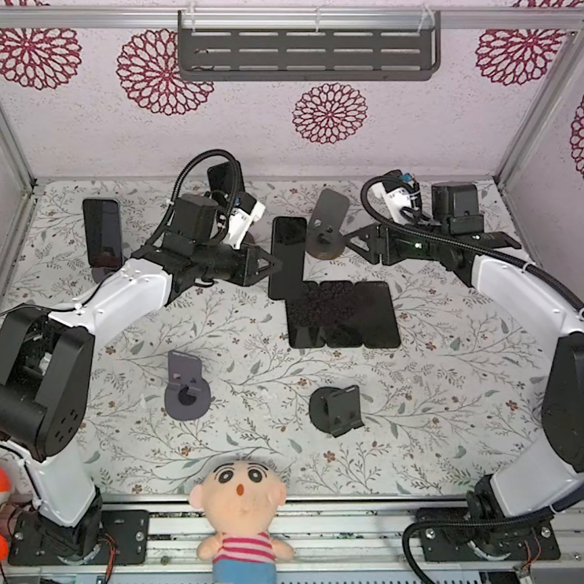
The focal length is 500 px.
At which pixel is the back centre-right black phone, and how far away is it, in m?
(379, 325), 0.982 m
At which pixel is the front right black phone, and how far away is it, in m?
(378, 325), 0.981 m
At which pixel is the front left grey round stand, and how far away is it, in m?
(188, 394), 0.847 m
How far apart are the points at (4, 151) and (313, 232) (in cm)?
73.8
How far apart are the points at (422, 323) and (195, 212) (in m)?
0.55
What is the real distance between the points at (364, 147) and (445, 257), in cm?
58.1
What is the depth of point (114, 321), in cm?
55.9
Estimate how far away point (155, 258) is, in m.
0.68
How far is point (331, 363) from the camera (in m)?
0.94
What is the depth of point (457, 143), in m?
1.23
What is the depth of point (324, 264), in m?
1.09
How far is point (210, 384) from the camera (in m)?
0.91
